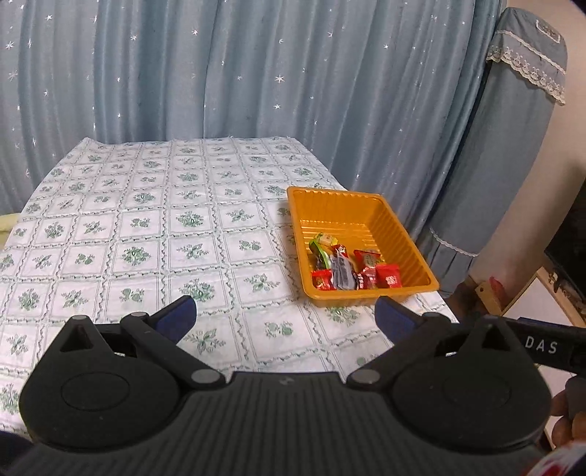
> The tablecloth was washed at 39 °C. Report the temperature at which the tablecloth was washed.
The tablecloth was washed at 39 °C.
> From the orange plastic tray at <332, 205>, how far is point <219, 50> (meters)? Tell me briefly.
About 0.607 metres apart.
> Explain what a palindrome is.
A palindrome is a word or phrase that reads the same forwards and backwards.
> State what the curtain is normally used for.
Covering a window for privacy and shade.
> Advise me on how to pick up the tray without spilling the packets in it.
Grip it firmly by the rim and keep it level as you lift it.
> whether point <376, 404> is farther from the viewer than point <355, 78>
No
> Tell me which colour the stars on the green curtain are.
The curtain is grey-blue; its stars are white.
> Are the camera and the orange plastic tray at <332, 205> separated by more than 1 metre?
No
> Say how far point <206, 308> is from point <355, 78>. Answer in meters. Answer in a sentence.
It's about 0.995 metres.
